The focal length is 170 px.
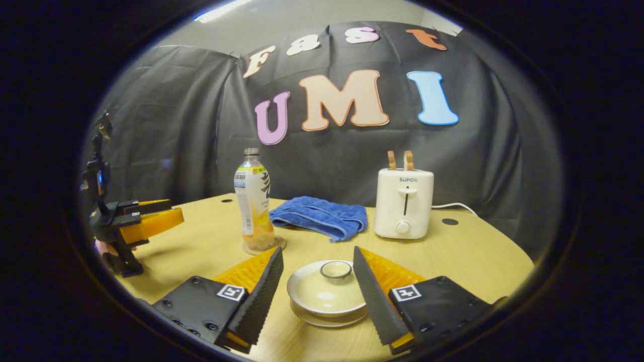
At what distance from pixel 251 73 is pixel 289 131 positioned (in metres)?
0.703

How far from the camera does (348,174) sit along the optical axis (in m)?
0.699

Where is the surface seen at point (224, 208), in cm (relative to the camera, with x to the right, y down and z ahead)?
(-41.4, 11.4, 58.3)

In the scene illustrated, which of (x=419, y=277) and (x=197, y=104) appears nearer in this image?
(x=419, y=277)

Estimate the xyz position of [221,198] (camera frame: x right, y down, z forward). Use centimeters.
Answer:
(-54.7, 8.7, 74.2)

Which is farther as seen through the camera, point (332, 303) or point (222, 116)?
point (222, 116)

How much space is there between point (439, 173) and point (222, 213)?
851mm

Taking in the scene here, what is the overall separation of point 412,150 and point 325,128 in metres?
0.390

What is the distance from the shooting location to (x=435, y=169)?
50.6 centimetres

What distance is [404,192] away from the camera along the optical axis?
30.1 centimetres

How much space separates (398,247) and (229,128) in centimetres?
111.2

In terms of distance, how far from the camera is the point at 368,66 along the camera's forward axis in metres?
0.526

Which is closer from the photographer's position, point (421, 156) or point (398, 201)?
point (398, 201)

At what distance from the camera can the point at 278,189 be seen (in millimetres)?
878

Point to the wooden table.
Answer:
(468, 261)

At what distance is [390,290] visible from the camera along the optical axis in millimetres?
64

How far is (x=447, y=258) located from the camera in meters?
0.216

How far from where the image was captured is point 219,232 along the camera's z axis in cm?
35.7
